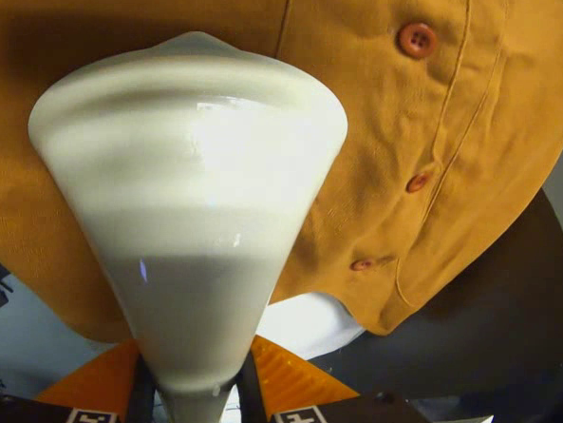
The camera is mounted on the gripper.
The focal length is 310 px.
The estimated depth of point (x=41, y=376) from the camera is 82.8 cm.
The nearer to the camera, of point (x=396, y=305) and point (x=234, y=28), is point (x=234, y=28).
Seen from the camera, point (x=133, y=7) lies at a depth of 5.8 cm.
